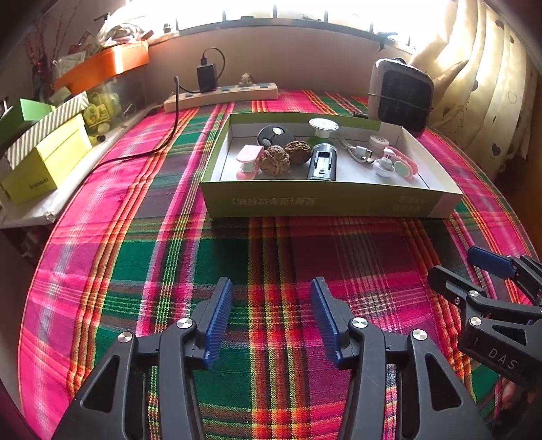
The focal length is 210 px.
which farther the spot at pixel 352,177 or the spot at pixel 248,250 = spot at pixel 352,177
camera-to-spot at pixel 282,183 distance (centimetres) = 14
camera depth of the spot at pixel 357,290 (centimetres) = 12
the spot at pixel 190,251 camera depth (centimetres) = 14
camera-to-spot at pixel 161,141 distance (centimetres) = 26
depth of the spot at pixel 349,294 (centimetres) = 12
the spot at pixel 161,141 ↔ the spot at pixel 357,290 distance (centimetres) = 31
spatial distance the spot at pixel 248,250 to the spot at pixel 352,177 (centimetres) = 13
